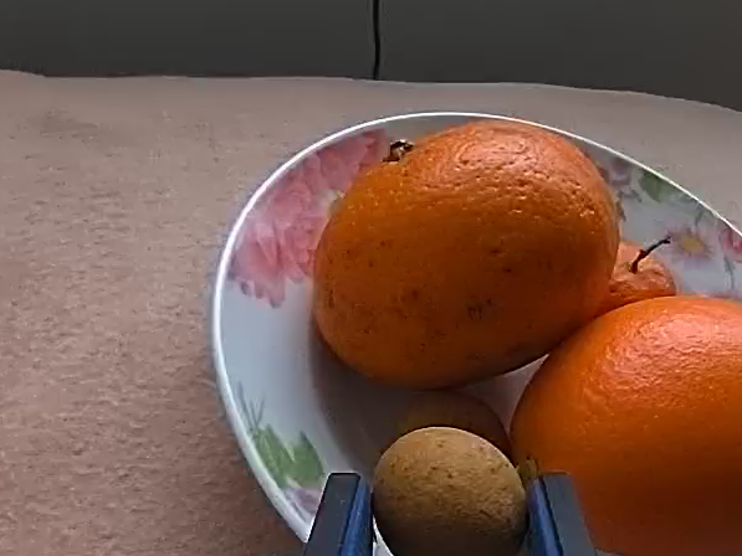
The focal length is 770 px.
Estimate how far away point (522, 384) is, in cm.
18.1
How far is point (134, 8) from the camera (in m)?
0.366
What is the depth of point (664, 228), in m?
0.246
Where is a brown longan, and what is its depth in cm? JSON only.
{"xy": [451, 504], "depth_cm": 11.2}
